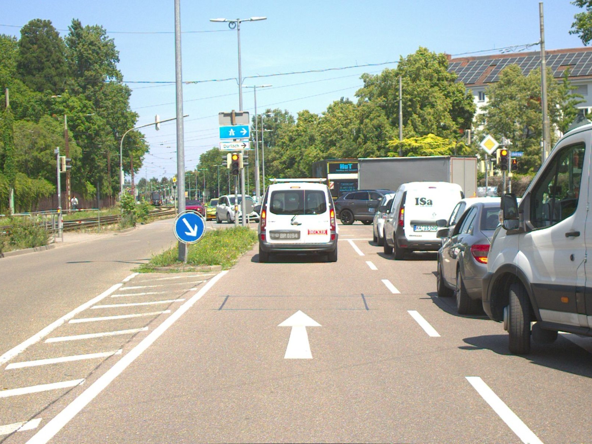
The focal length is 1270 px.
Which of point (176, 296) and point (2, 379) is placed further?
point (176, 296)

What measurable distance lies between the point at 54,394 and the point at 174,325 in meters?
5.07

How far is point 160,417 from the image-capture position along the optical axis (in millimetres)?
8690

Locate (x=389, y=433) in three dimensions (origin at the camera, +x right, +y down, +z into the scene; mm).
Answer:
(603, 1351, 8148)

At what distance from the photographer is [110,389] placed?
9939mm

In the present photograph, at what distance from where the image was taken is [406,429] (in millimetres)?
8291

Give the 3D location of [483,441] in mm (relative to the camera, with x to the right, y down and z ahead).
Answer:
(1154, 1343, 7786)

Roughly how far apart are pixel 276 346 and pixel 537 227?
2.88 meters

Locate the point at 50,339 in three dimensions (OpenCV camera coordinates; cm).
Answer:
(-258, 122, 1335)

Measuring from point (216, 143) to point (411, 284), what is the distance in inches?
1122

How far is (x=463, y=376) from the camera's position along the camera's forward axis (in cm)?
1078

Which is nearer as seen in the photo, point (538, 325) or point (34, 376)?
point (34, 376)

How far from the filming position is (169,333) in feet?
45.7

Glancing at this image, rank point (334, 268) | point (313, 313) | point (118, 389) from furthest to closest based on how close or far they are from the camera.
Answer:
point (334, 268), point (313, 313), point (118, 389)

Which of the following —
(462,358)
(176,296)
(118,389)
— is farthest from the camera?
(176,296)

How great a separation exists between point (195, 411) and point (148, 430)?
77 centimetres

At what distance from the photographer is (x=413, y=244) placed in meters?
28.7

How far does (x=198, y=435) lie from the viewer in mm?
8012

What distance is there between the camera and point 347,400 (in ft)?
31.1

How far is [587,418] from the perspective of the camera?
874 centimetres

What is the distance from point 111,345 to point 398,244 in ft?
63.8

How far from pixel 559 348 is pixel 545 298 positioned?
61.6 inches
